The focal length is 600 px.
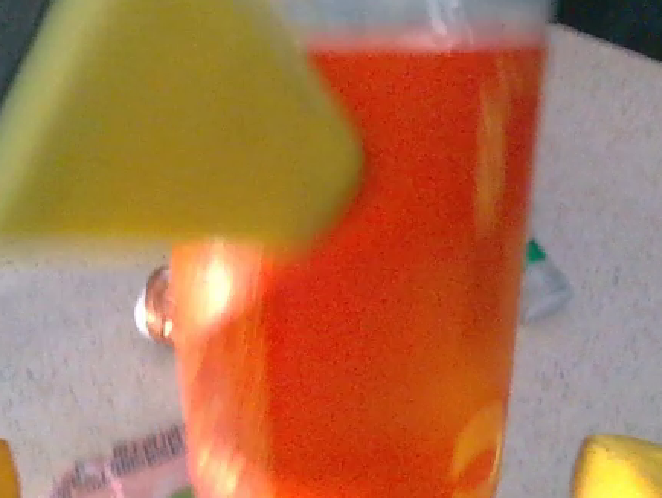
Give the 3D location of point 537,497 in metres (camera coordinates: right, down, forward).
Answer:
(0.128, 0.155, 0.382)

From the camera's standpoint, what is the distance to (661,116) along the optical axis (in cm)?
57.2

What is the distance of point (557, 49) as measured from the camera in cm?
63.4

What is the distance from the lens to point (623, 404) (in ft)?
1.365

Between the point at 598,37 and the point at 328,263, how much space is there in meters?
0.669

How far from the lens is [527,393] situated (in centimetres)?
42.2

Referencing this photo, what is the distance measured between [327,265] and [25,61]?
0.042 metres

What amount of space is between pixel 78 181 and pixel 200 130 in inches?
0.43

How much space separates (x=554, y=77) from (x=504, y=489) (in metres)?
0.408

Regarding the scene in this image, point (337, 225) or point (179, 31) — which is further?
point (337, 225)

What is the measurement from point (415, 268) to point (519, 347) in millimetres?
394

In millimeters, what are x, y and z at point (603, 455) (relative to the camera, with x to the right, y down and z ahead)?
(40, 30, 90)

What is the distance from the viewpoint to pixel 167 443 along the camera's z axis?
34.5 centimetres

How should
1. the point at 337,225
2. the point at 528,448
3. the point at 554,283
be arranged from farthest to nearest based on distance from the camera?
the point at 554,283
the point at 528,448
the point at 337,225

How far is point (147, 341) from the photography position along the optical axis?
0.452 m

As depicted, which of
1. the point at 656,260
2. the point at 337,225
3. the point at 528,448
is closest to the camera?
the point at 337,225

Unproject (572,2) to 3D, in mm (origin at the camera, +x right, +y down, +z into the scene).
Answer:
(249, -255, 633)

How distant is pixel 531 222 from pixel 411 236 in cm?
46.1

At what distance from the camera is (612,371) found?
0.430m

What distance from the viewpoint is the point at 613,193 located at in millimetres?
522

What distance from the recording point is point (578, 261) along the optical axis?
483mm

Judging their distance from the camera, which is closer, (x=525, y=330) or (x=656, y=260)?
(x=525, y=330)

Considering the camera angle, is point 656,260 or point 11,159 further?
point 656,260
